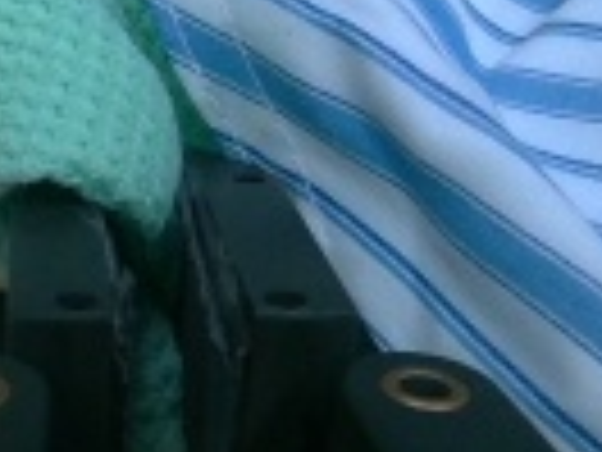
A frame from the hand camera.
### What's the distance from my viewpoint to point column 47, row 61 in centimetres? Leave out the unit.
8.7

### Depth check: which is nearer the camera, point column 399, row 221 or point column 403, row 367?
point column 403, row 367

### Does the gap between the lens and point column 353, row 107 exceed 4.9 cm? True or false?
true

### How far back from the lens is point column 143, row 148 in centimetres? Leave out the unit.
9.1

